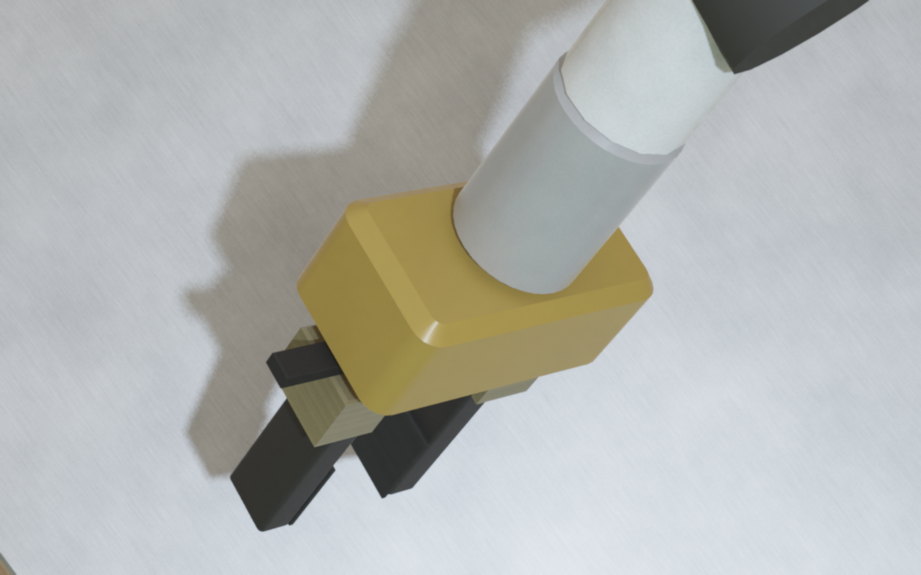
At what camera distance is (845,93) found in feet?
2.826

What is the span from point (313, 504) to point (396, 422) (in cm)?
12.4

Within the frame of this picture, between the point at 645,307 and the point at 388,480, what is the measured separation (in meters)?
0.168

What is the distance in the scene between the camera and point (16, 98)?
2.761ft

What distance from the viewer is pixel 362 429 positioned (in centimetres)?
65.0

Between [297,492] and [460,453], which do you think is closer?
[297,492]

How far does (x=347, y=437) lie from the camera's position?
649 mm

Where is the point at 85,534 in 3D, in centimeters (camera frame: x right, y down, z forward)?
(-14.9, 9.8, 81.8)

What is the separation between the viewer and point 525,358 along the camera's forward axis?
2.081 ft

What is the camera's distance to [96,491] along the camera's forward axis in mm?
821

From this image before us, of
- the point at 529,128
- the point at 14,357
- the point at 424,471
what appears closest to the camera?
the point at 529,128

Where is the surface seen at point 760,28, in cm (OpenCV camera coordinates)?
(7.4, -6.4, 51.3)

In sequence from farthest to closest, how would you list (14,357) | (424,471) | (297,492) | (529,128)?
1. (14,357)
2. (424,471)
3. (297,492)
4. (529,128)

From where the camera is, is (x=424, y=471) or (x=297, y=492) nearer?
(x=297, y=492)

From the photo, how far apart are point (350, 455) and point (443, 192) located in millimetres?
229

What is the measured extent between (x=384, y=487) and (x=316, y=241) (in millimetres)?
149

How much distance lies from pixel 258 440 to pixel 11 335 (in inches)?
7.34

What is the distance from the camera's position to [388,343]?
0.599 metres

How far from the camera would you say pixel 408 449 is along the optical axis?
2.334 feet

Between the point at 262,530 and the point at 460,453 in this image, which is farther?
the point at 460,453

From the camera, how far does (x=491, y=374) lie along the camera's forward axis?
63.1 cm

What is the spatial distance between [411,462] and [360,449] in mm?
28

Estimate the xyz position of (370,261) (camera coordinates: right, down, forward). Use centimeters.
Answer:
(-2.6, -0.7, 59.9)
